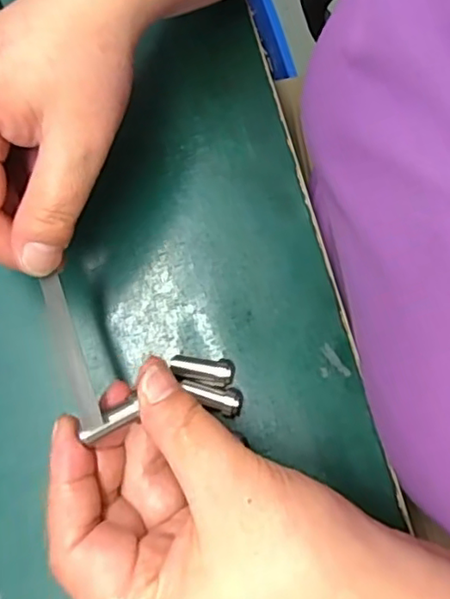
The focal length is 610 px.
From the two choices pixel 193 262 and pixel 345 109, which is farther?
pixel 193 262

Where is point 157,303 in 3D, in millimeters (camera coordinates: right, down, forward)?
(-31, 0, 290)

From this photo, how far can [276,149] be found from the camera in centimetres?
30.4

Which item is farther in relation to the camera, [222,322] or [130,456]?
[222,322]

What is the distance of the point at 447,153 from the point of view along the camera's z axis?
208 mm

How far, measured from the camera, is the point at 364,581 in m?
0.210

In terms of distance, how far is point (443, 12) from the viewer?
0.198 m

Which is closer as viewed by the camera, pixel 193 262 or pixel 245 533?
pixel 245 533

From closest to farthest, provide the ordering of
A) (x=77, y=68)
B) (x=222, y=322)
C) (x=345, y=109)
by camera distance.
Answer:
(x=77, y=68) → (x=345, y=109) → (x=222, y=322)

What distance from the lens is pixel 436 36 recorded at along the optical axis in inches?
7.90

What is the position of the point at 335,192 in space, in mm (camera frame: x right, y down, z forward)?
(49, -48, 264)

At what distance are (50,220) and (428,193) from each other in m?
0.138

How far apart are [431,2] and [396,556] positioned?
18.9 cm

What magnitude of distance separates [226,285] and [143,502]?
0.094m

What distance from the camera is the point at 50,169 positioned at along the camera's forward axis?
0.221 m

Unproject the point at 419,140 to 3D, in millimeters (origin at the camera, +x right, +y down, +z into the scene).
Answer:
(72, -59, 215)

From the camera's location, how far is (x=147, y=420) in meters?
0.232

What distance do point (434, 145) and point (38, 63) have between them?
14.5cm

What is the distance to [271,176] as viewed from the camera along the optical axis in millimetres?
301

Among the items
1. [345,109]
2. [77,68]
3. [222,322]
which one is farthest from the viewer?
[222,322]

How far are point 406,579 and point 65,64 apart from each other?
204 mm

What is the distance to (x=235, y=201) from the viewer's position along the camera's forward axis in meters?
0.297

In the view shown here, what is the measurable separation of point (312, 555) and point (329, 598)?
1.2 centimetres
